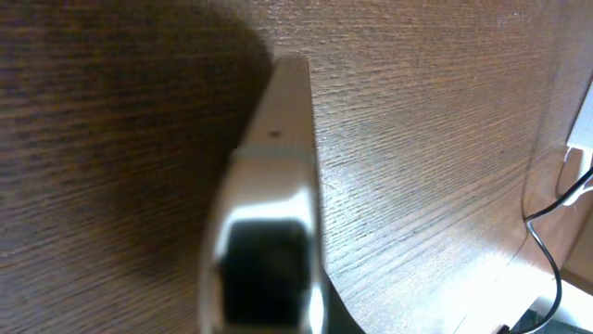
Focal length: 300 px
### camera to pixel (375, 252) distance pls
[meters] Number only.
0.149

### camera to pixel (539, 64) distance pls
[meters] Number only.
0.189

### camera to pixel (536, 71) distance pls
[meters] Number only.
0.190

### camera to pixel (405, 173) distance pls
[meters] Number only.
0.140

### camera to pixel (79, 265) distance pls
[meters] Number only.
0.071

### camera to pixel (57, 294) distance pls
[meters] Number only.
0.070

